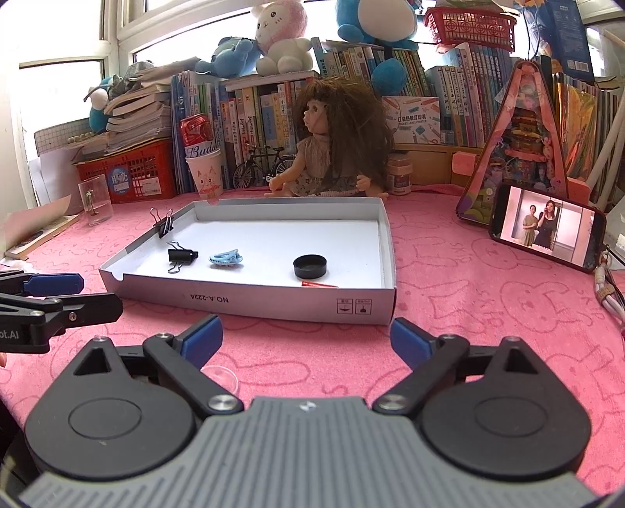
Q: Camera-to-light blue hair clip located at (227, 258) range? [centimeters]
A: ~30.8 cm
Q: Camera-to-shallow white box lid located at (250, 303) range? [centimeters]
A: ~22.9 cm
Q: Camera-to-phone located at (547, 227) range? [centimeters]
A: ~27.4 cm
